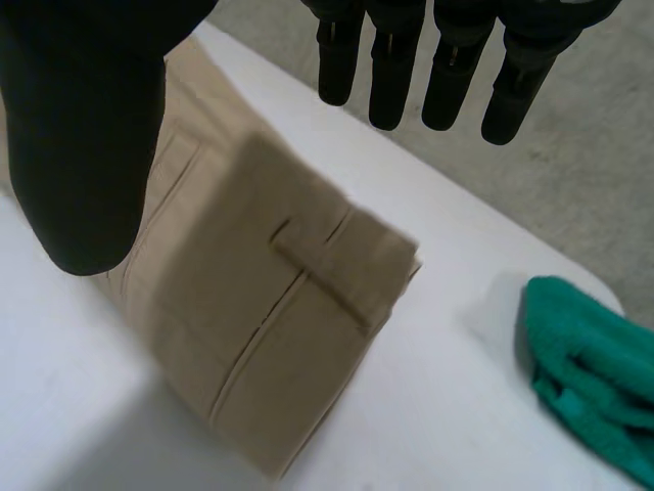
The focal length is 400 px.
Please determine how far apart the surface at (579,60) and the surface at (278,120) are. That's roughly 43.7 centimeters.
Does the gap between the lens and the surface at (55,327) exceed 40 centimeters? No.
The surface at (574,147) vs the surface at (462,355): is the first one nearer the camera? No.
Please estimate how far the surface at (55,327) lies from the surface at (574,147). Estimated: 69.1 centimeters.
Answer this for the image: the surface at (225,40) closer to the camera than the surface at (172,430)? No.
